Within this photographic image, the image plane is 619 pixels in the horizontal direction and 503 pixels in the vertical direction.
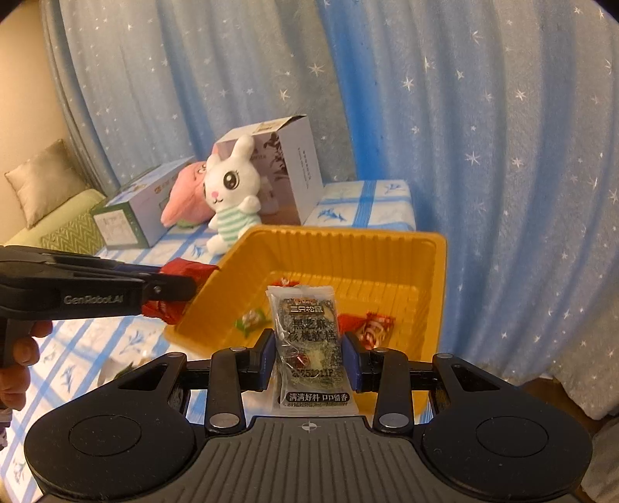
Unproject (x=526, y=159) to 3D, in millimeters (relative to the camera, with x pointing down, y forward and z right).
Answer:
(-199, 391, 399)

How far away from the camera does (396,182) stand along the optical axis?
23.98 inches

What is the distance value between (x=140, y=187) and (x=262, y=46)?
435 mm

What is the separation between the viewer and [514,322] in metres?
0.68

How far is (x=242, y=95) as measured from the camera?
688 millimetres

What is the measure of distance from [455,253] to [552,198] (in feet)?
0.94

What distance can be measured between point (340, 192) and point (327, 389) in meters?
0.54

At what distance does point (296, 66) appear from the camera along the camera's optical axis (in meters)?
0.50

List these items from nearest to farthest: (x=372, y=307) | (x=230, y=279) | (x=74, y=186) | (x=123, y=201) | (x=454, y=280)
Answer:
(x=372, y=307) < (x=230, y=279) < (x=123, y=201) < (x=454, y=280) < (x=74, y=186)

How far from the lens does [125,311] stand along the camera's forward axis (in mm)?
128

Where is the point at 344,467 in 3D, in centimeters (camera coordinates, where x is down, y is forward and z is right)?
(3.7, 4.4, 0.7)

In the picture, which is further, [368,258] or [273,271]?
[273,271]

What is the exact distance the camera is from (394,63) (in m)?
0.46

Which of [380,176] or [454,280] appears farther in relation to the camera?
[454,280]

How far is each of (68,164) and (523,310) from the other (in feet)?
7.24

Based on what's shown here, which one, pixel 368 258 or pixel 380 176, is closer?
pixel 368 258

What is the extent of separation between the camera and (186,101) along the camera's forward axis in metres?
0.78

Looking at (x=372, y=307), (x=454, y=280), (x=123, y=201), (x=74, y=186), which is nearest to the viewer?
(x=372, y=307)

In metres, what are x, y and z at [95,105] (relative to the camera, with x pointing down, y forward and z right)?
(-0.794, 0.962, -1.041)

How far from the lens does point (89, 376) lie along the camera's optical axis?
13.52 inches

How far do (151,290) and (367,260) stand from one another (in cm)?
26.6

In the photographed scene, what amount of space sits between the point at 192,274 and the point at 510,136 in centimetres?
54.8

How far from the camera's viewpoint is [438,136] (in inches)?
19.19
